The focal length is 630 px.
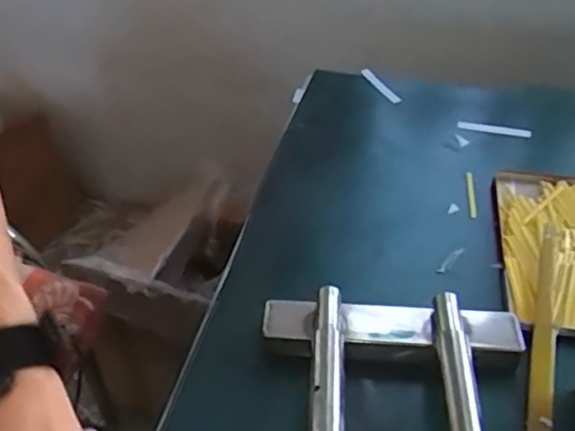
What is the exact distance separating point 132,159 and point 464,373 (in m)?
1.331

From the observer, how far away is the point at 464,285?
1.889 ft

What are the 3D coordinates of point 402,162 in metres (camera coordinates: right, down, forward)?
(0.130, -0.060, 0.726)

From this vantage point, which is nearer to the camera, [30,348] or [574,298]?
[30,348]

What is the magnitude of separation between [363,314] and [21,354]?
0.319 m

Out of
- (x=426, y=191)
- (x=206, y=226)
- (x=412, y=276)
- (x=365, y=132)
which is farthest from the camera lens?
(x=206, y=226)

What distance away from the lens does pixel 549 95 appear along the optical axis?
814mm

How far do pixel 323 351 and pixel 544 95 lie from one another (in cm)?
52.8

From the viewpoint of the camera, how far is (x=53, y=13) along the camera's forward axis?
169.1 cm

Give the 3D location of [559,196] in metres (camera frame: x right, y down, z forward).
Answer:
(0.267, -0.019, 0.636)

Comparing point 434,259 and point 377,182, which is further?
point 377,182

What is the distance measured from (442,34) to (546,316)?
3.238 feet

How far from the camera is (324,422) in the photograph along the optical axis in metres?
0.417

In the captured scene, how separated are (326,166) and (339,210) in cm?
7.8

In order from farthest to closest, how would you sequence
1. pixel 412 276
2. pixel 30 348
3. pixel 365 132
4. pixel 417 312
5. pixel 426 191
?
pixel 365 132 → pixel 426 191 → pixel 412 276 → pixel 417 312 → pixel 30 348

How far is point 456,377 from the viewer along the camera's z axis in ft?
1.488

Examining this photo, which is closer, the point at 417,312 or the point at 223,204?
the point at 417,312

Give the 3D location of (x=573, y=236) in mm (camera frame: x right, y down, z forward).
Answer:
(262, 19, 593)

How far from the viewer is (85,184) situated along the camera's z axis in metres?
1.710

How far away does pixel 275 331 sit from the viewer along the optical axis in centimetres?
49.6

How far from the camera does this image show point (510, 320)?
1.675ft

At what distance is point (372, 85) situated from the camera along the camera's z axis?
2.657ft

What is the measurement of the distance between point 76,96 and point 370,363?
145.0 centimetres
